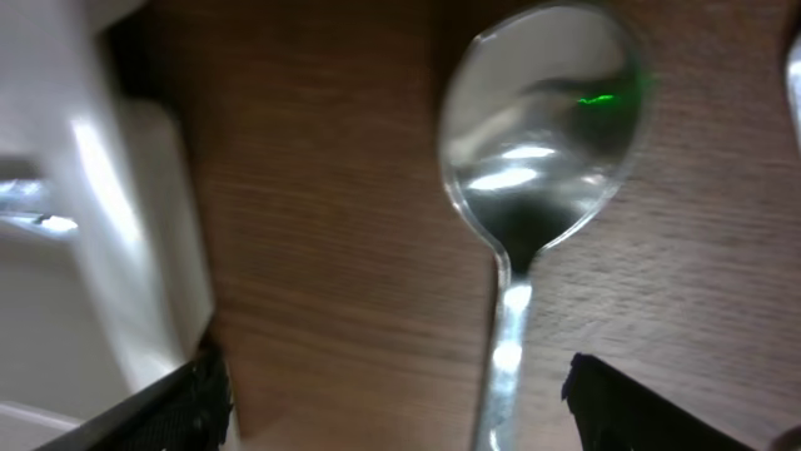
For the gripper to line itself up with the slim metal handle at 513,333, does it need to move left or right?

right

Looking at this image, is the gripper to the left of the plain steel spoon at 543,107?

Yes.

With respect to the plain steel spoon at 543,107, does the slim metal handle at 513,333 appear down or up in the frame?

down

